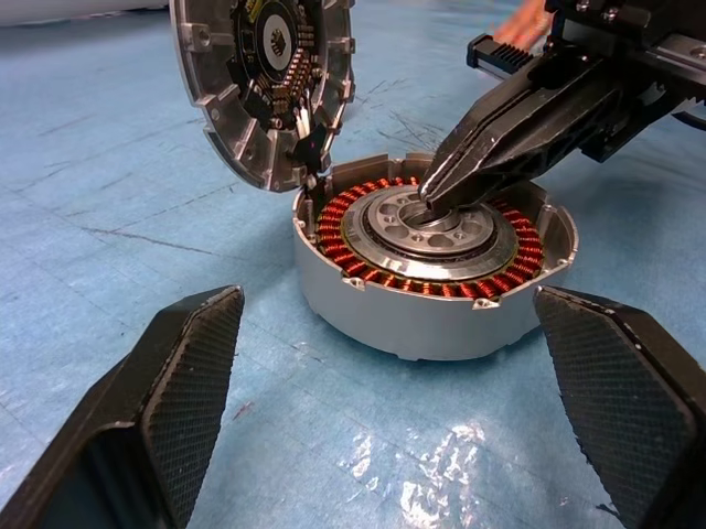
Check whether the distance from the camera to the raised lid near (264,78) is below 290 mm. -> Yes.
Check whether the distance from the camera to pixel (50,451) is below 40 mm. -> No.
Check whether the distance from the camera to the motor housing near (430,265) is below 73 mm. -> No.
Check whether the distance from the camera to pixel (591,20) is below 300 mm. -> Yes.
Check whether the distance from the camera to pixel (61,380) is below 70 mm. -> No.
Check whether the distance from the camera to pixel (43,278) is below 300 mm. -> Yes.
